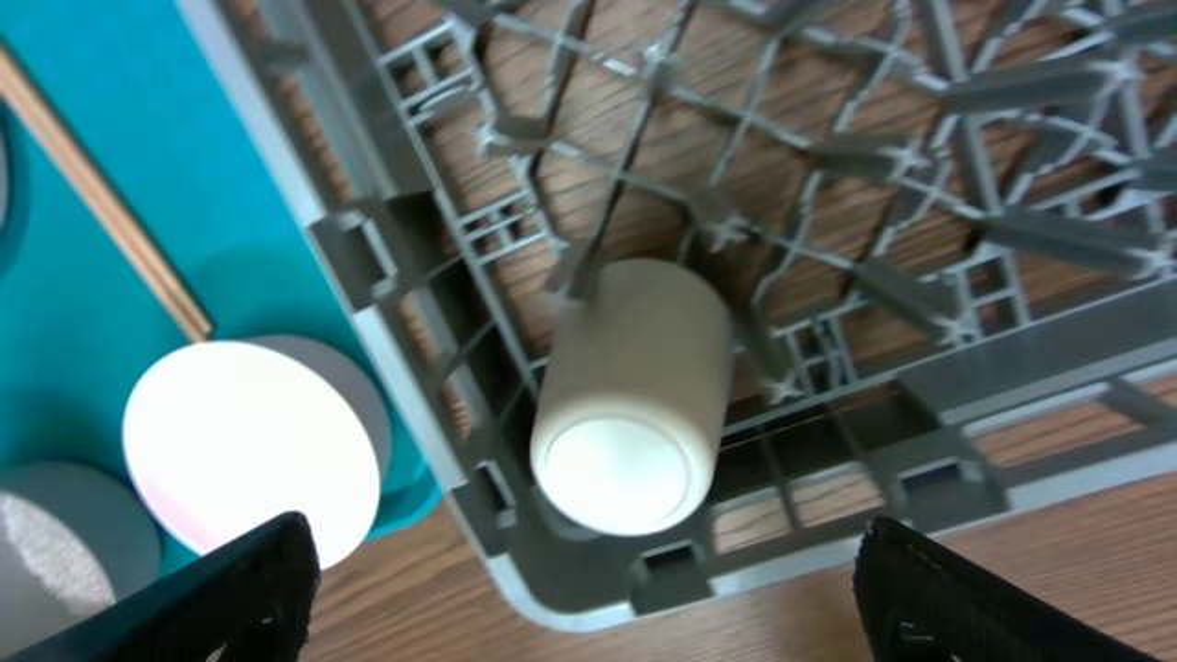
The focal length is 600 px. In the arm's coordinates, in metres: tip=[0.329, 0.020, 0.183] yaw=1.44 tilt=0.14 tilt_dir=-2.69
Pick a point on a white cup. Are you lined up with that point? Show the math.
White cup: pixel (633, 398)
Spot straight below the gripper: (609, 340)
Error right in the image ≈ 0.008 m
Error up in the image ≈ -0.010 m
Image right, in the arm's axes = (cos(yaw), sin(yaw)) = (cos(1.44), sin(1.44)) = (0.130, 0.991)
Image up, in the arm's axes = (-sin(yaw), cos(yaw)) = (-0.991, 0.130)
Move = error right × image right + error up × image up = 0.008 × (0.130, 0.991) + (-0.010) × (-0.991, 0.130) = (0.011, 0.007) m
New position = tip + move = (0.329, 0.020) + (0.011, 0.007) = (0.340, 0.027) m
Length of the move = √(0.011² + 0.007²) = 0.013 m
Lined up (within 0.02 m)? 0.013 < 0.02, so yes
